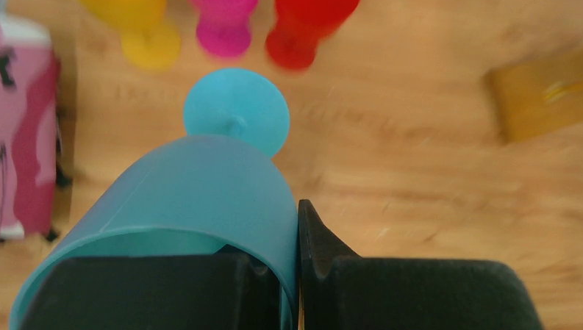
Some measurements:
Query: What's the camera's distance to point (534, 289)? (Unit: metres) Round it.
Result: 0.50 metres
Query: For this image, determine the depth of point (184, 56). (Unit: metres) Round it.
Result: 0.41 metres
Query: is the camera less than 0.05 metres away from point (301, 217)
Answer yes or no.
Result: No
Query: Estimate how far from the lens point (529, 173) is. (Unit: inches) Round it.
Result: 20 inches
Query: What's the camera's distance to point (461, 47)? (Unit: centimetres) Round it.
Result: 49 centimetres
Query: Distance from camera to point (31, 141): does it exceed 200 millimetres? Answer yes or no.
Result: Yes
